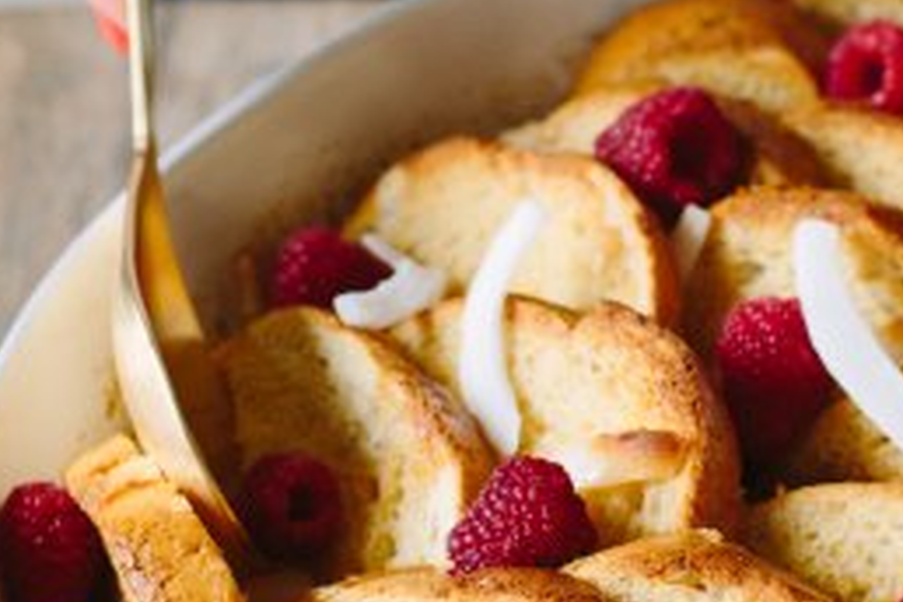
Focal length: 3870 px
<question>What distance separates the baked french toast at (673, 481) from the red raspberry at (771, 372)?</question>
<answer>4 centimetres.</answer>
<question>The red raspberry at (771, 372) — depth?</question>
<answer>80 centimetres.</answer>
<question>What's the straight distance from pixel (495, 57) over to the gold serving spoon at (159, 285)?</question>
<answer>13 centimetres.</answer>
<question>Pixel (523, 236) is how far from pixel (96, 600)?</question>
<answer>13 centimetres.</answer>
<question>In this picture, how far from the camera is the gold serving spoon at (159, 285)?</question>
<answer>81 centimetres.</answer>
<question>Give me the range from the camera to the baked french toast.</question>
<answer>76 centimetres.</answer>
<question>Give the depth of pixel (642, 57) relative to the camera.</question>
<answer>88 centimetres.</answer>
